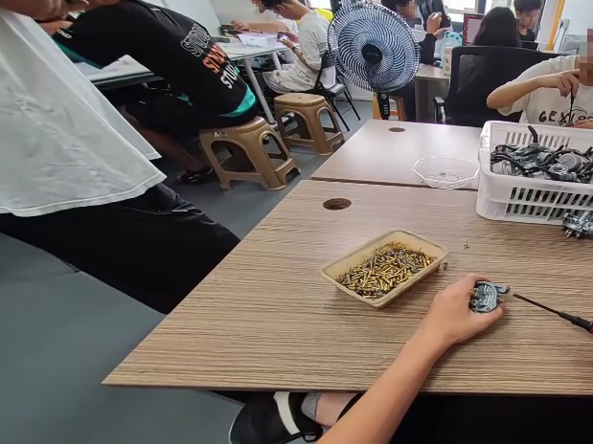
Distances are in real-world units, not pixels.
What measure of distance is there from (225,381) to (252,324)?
96 mm

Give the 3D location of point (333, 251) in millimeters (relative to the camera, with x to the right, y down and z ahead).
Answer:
(57, 71, 625)

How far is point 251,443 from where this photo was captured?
48.8 centimetres

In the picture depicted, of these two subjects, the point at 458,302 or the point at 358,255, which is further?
the point at 358,255

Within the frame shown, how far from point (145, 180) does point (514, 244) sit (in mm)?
813

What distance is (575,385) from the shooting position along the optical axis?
24.4 cm

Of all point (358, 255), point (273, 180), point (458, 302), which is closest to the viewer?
point (458, 302)

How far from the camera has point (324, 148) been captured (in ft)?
8.945

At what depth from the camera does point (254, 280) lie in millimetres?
590

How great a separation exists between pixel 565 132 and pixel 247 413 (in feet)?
3.588

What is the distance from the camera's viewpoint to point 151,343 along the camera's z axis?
52.5 centimetres

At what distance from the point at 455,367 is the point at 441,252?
9.06 inches

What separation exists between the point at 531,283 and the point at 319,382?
34.3 cm

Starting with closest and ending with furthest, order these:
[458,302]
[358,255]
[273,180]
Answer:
[458,302], [358,255], [273,180]

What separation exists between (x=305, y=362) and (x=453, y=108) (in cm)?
192.6

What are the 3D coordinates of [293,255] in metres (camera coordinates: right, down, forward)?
(-0.008, 0.080, 0.635)

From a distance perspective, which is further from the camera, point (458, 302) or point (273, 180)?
point (273, 180)

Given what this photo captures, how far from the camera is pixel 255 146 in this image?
230.0 centimetres

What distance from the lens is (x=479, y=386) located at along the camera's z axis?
0.296 meters

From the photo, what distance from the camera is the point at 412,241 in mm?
527

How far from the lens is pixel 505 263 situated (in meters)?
0.467

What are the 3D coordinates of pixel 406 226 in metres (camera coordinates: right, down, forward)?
(0.220, 0.005, 0.693)
